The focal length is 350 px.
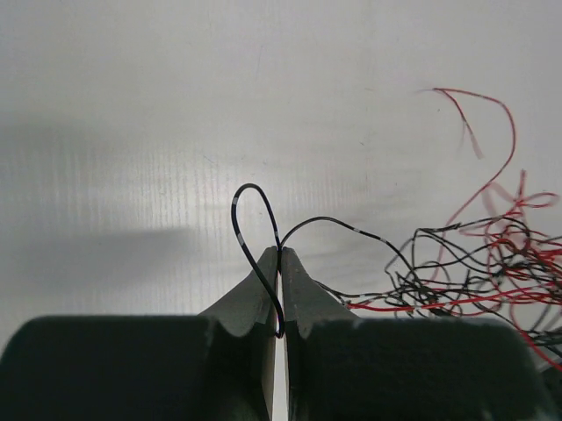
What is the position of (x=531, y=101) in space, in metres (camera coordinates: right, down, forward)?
(0.302, -0.134, 0.380)

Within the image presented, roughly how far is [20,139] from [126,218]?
0.061 metres

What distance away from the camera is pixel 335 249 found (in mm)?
256

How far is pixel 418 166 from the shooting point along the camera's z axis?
0.292 m

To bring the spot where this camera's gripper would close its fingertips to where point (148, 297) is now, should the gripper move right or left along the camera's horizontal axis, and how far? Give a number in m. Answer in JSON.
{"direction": "left", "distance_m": 0.066}

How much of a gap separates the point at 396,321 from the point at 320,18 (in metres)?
0.259

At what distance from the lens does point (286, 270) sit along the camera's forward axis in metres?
0.115

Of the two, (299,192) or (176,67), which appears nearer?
(176,67)

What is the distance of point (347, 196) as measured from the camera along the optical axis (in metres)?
0.258

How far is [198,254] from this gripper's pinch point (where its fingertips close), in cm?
7.3

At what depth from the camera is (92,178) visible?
0.183 m

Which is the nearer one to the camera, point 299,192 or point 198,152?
point 198,152

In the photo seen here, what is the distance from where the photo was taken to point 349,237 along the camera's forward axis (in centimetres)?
26.1

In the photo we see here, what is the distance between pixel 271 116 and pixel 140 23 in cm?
9.0

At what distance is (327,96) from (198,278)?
0.155m

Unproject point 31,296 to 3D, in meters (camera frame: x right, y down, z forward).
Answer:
(-0.117, 0.038, 0.174)

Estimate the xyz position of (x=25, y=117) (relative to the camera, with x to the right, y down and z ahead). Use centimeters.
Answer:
(-11.7, -5.0, 16.9)

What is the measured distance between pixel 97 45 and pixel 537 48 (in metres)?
0.465

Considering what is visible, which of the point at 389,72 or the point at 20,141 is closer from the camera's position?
the point at 20,141

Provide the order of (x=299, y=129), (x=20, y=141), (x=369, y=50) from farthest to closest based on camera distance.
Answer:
(x=369, y=50) > (x=299, y=129) > (x=20, y=141)

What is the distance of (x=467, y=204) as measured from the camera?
1.072 feet

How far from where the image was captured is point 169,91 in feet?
0.648

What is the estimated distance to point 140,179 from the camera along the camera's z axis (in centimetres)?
19.3

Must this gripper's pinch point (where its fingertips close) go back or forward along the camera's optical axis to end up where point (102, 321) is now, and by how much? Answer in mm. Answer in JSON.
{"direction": "back", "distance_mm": 115}

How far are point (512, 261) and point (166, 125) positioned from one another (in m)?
0.393

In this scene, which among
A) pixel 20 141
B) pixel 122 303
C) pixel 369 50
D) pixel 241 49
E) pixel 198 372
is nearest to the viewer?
pixel 198 372

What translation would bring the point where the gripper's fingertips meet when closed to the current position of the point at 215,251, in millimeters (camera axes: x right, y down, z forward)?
(-31, 3, 65)
